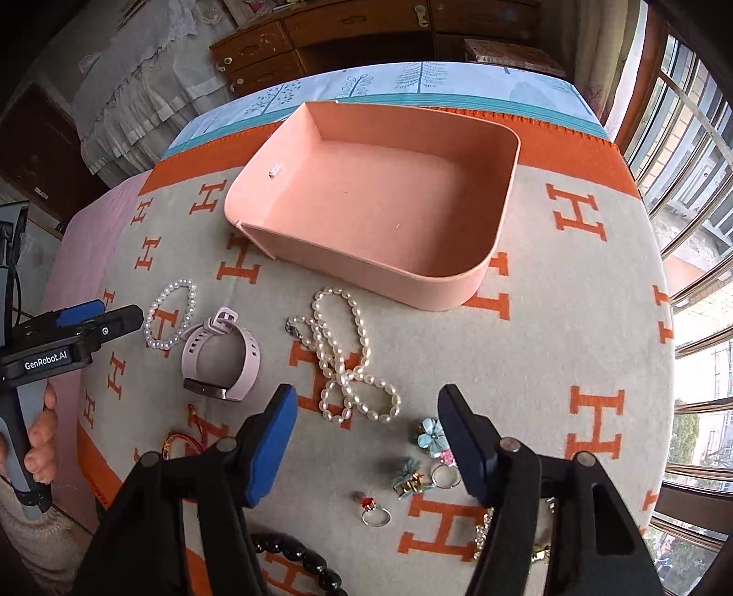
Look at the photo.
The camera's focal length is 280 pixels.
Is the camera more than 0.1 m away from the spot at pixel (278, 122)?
Yes.
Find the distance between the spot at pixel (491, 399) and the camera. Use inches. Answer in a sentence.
The range from the camera to the spot at pixel (491, 399) is 5.5 in.
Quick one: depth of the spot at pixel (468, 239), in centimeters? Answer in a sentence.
The camera is separated from the spot at pixel (468, 239) by 16.6 cm.
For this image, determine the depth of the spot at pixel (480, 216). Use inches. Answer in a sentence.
The spot at pixel (480, 216) sits 6.6 in from the camera.
